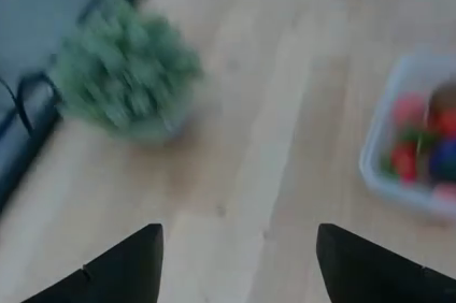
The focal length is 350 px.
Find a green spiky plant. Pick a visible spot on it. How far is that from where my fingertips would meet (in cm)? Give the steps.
Where the fingertips would meet: at (243, 242), depth ≈ 11.0 cm
Green spiky plant: at (126, 70), depth ≈ 31.5 cm
Ahead = object depth − fingertip depth = 31.5 − 11.0 = 20.5 cm
Right of the fingertips ≈ -8.7 cm
Down from the fingertips ≈ -12.0 cm
Total distance = √(ahead² + right² + down²) = √(20.5² + (-8.7)² + (-12.0)²) = 25.3 cm
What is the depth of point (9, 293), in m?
0.356
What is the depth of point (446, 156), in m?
0.309
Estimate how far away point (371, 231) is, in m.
0.324
